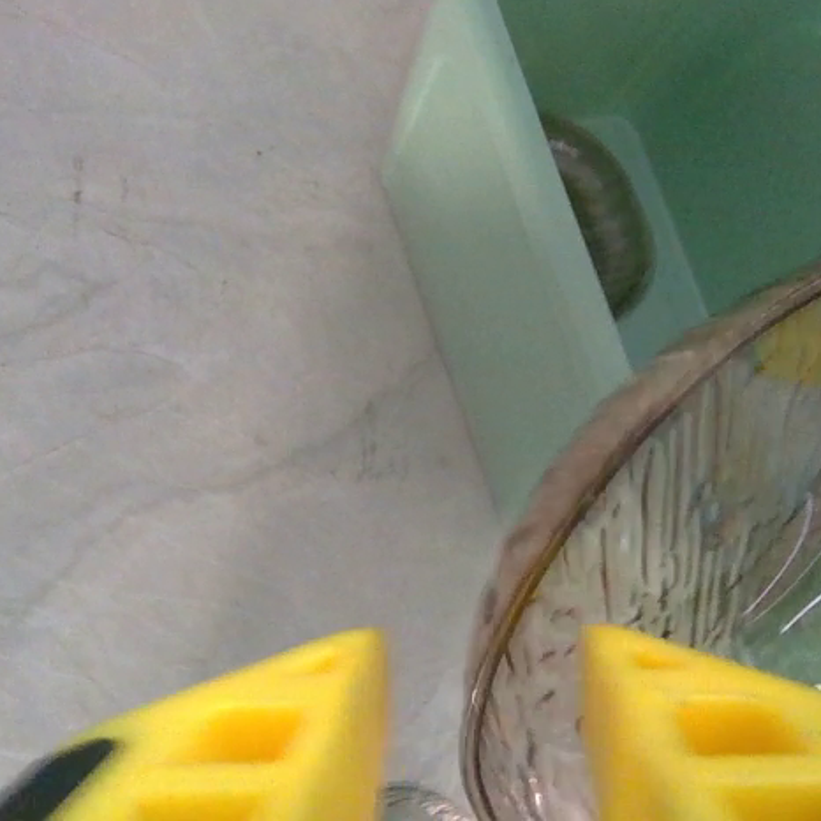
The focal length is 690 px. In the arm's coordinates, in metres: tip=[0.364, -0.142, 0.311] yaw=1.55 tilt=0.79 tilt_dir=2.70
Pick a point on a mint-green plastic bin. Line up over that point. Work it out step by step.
Mint-green plastic bin: pixel (781, 111)
Going straight down, the gripper lands at: (265, 603)
Offset right in the picture ≈ 0.257 m
Offset up in the picture ≈ 0.270 m
Picture right, in the arm's axes = (cos(yaw), sin(yaw)) = (cos(1.55), sin(1.55)) = (0.021, 1.000)
Picture up, in the arm's axes = (-sin(yaw), cos(yaw)) = (-1.000, 0.021)
Move = offset right × picture right + offset up × picture up = 0.257 × (0.021, 1.000) + 0.270 × (-1.000, 0.021) = (-0.265, 0.263) m
New position = tip + move = (0.364, -0.142) + (-0.265, 0.263) = (0.099, 0.121) m
Distance to move = √((-0.265)² + 0.263²) = 0.373 m
Lined up already (within 0.02 m)? 0.373 ≥ 0.02, so no
